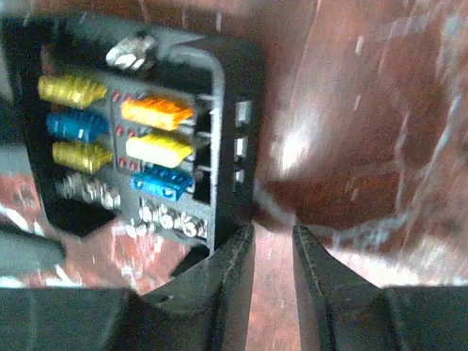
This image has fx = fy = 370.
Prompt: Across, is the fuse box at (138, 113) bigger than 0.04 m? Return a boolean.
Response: true

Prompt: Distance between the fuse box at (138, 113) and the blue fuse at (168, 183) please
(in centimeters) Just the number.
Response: 2.7

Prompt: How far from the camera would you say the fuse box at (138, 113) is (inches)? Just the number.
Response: 4.8

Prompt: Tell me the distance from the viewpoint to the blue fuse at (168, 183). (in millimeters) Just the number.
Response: 133

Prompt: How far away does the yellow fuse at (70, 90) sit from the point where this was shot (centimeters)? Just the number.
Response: 13.0

